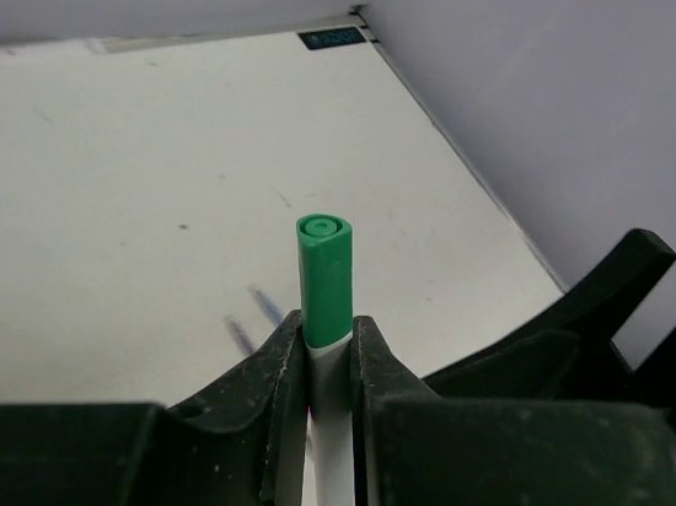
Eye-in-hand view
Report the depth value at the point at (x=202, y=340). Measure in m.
I'd say 0.413 meters.

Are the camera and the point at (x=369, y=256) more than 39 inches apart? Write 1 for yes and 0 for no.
0

